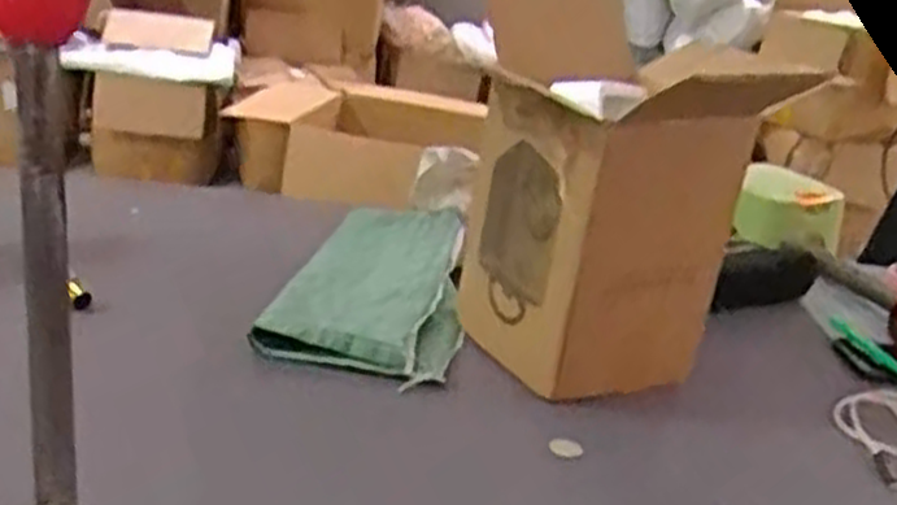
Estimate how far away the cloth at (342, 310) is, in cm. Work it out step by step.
Edges: (247, 336), (463, 336)
Actual size ≈ 22.4 cm
Size in the image = 463 − 247 = 216 px
Focal length ≈ 990 px
Depth = focal length × actual size ÷ size in the image = 990 × 22.4 ÷ 216 = 102.7 cm
